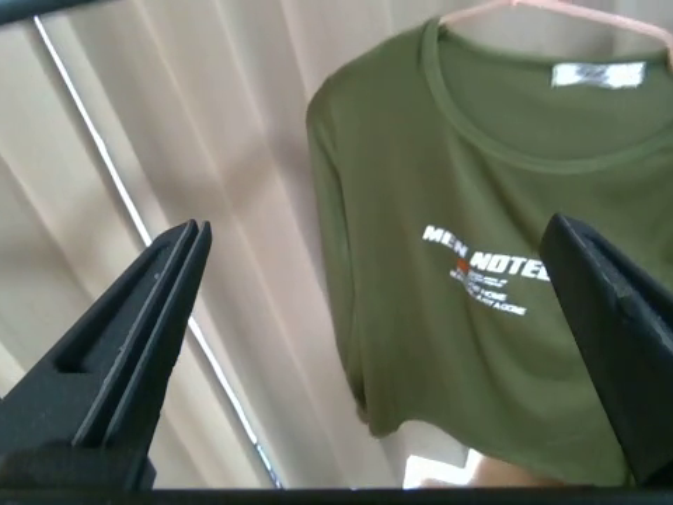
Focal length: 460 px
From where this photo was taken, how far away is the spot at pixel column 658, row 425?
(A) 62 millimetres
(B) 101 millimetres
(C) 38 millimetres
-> B
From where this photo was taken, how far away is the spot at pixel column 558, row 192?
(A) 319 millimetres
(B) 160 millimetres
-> A
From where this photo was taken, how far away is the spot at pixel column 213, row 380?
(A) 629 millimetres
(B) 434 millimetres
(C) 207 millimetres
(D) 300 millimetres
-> A
